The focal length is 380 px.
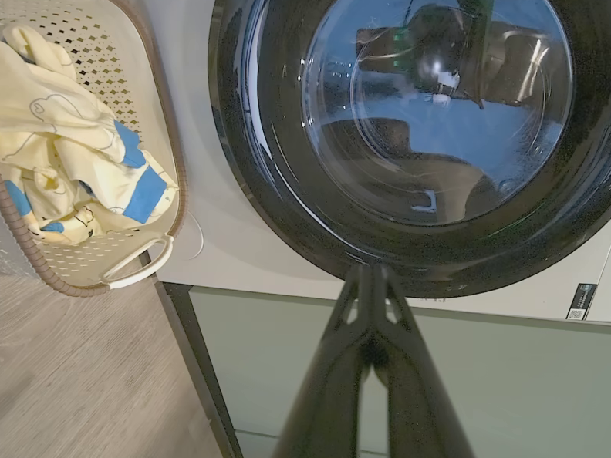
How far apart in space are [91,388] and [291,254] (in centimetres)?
36.5

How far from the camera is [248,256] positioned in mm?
610

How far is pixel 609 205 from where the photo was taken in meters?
0.357

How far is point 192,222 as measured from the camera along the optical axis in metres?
0.613

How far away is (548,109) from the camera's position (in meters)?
0.378

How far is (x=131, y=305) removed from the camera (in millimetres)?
693

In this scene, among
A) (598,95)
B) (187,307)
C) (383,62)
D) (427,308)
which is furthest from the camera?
(187,307)

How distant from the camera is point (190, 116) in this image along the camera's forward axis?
522 millimetres

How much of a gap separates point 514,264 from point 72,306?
606 mm

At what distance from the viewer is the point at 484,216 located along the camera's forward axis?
0.440 meters

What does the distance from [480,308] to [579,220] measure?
19.3 centimetres

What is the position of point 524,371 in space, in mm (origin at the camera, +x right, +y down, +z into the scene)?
(341, 226, 542)

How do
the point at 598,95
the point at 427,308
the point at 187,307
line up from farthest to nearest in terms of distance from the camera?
the point at 187,307 → the point at 427,308 → the point at 598,95

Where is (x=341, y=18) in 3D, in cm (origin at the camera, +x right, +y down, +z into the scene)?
(4.0, -24.0, 42.0)

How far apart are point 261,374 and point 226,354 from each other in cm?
7.8

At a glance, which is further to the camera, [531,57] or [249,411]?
[249,411]

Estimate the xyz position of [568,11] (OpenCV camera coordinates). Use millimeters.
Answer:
(257, -216, 323)

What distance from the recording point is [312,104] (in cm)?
47.8

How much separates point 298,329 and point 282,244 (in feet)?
0.565

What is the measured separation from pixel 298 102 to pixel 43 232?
0.321m

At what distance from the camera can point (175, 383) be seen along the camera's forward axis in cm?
82.9

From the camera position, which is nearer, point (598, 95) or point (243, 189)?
point (598, 95)

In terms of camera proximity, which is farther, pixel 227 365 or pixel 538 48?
pixel 227 365
